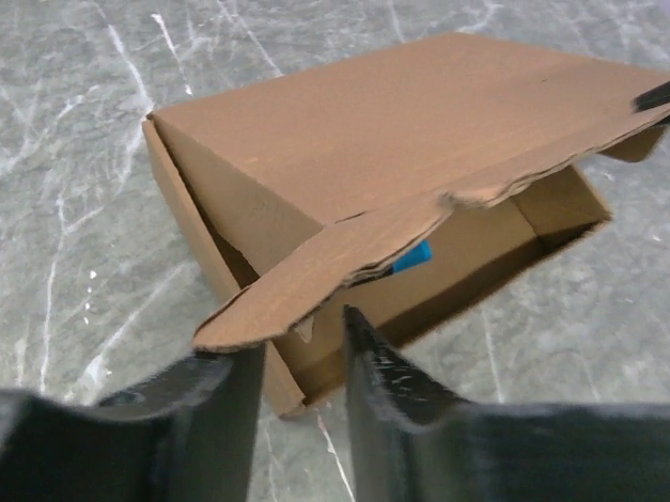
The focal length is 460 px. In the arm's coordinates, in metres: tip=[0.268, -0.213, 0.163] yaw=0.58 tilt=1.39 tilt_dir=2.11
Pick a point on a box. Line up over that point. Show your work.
Box: at (395, 148)
Spot straight below the gripper: (304, 313)
Offset right in the picture ≈ 0.034 m
Offset up in the picture ≈ 0.071 m
Picture right, in the arm's axes = (cos(yaw), sin(yaw)) = (cos(0.58), sin(0.58)) = (0.836, 0.548)
Picture up, in the arm's axes = (-sin(yaw), cos(yaw)) = (-0.548, 0.836)
Move = offset right · picture right + offset up · picture up = 0.034 · (0.836, 0.548) + 0.071 · (-0.548, 0.836) = (-0.010, 0.078) m
Target = tip + move = (0.268, -0.213) + (-0.010, 0.078) = (0.258, -0.135) m
Length of the move = √((-0.010)² + 0.078²) = 0.079 m
Lined up before moving (within 0.02 m)? 0.079 ≥ 0.02, so no
